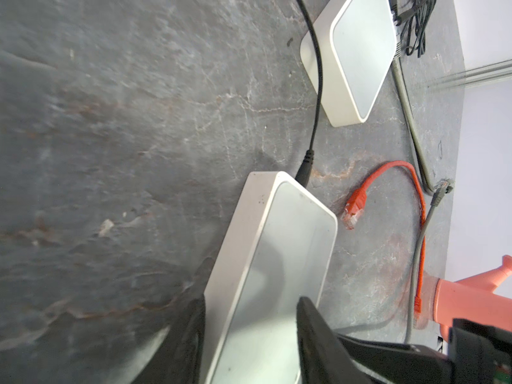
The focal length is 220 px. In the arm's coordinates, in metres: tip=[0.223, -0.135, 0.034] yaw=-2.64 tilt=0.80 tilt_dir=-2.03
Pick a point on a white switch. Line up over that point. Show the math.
White switch: pixel (267, 260)
Going straight down, the gripper lands at: (244, 314)
Offset right in the picture ≈ 0.012 m
Offset up in the picture ≈ 0.020 m
Picture right, in the arm's axes = (cos(yaw), sin(yaw)) = (cos(-2.64), sin(-2.64)) = (-0.877, -0.481)
Picture up, in the arm's axes = (-sin(yaw), cos(yaw)) = (0.481, -0.877)
Move = offset right × picture right + offset up × picture up = 0.012 × (-0.877, -0.481) + 0.020 × (0.481, -0.877) = (-0.001, -0.023) m
New position = tip + move = (0.223, -0.135) + (-0.001, -0.023) = (0.222, -0.158) m
Distance to move = √((-0.001)² + (-0.023)²) = 0.023 m
Lined up already (within 0.02 m)? 0.023 ≥ 0.02, so no
